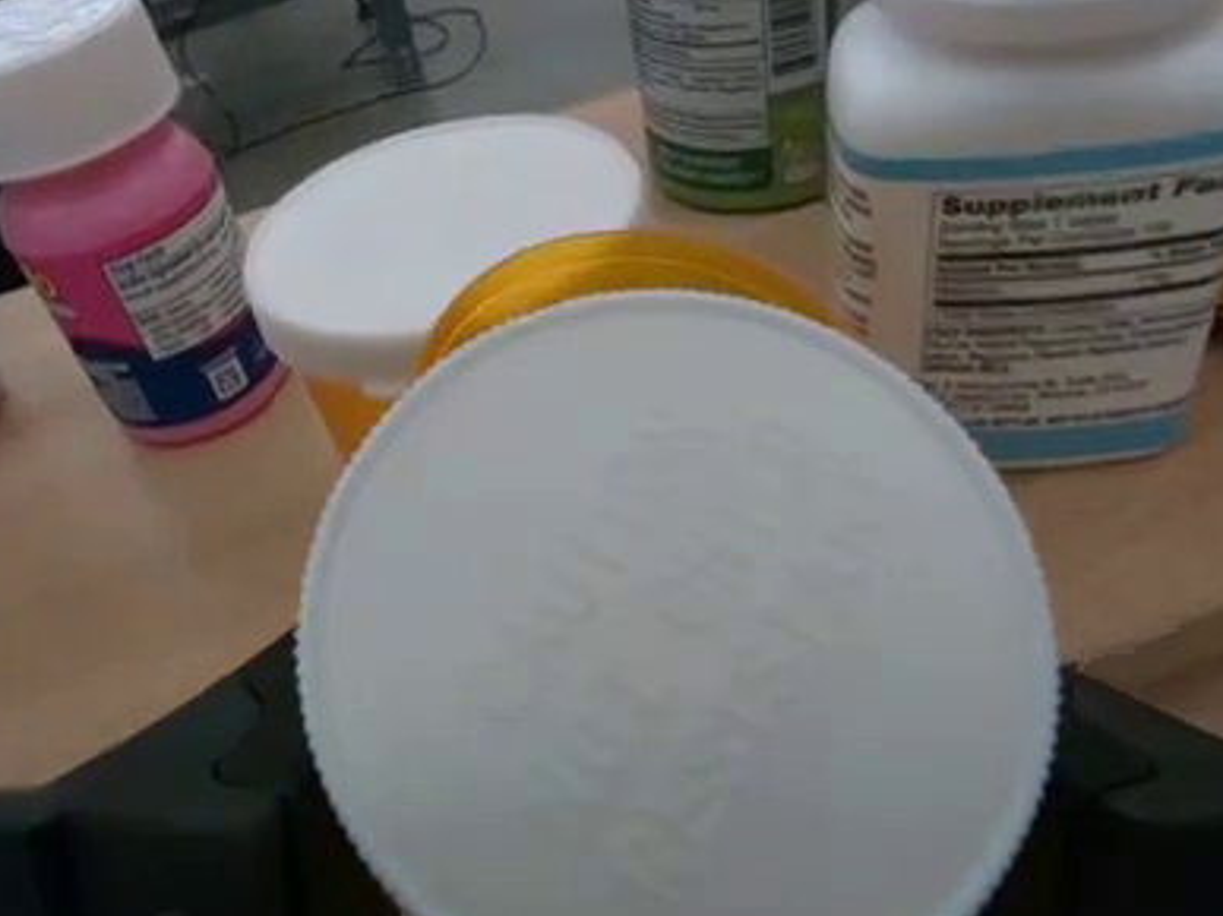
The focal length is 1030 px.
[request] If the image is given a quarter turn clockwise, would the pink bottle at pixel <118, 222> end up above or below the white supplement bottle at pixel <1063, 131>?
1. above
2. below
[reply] 1
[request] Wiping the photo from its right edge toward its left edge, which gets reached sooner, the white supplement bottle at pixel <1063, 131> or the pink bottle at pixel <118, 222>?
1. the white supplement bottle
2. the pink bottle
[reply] 1
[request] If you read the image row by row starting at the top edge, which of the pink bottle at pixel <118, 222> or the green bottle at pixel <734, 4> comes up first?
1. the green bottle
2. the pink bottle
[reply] 1
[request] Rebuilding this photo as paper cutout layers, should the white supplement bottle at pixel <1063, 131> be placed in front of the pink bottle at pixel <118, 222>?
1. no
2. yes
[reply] 2
